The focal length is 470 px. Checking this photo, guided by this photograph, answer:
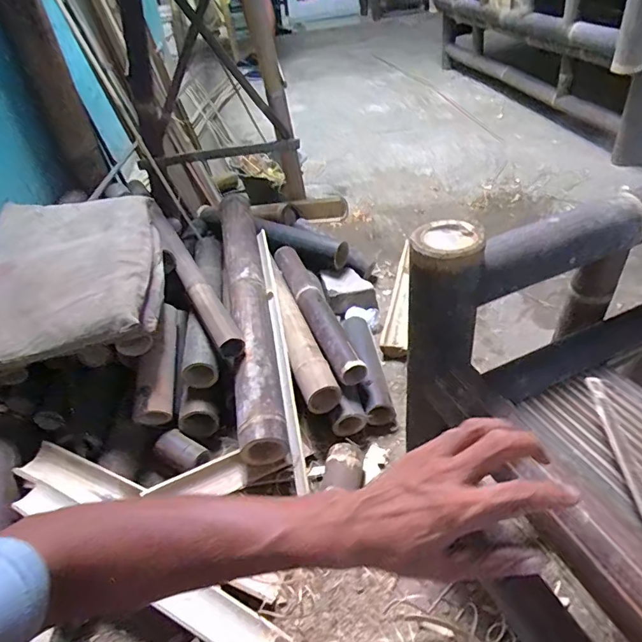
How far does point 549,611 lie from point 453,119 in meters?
2.10

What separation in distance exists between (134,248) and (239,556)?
682 mm

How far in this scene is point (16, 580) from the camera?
0.29 meters

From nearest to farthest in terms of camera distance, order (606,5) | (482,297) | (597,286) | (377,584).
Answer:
(482,297), (597,286), (377,584), (606,5)

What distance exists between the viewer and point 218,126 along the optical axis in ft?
7.80

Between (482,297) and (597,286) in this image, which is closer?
(482,297)

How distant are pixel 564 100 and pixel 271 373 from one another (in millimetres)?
1756

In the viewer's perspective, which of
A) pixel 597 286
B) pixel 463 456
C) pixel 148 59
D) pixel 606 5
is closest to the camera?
pixel 463 456

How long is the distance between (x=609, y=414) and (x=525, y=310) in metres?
0.70

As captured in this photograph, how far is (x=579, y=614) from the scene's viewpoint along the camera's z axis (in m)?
0.64

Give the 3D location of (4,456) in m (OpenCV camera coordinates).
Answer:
(-0.555, 0.238, 0.824)

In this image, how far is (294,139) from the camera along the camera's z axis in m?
1.29

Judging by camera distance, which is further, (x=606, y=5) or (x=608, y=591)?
(x=606, y=5)

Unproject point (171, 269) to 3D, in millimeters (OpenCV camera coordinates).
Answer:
(-328, -114, 1031)

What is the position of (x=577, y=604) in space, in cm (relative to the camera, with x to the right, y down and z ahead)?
(35.5, 39.3, 65.0)

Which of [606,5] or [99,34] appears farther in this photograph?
[606,5]

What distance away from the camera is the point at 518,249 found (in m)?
0.50

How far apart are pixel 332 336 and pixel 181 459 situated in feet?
1.19

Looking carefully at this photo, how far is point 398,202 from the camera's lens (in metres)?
1.65

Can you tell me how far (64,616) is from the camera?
30.9cm

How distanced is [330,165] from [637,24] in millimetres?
1035

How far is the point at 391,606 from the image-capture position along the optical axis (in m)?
0.67

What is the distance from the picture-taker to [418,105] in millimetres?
2397
